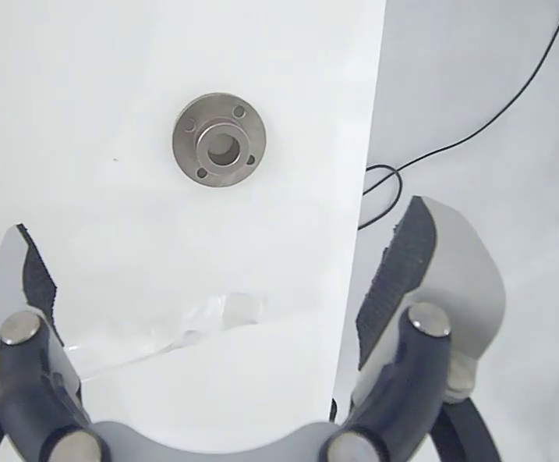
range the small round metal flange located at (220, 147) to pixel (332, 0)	0.104 meters
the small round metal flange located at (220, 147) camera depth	0.210 meters
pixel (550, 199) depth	1.173 meters
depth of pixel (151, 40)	0.181 meters
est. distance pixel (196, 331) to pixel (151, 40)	0.207 meters
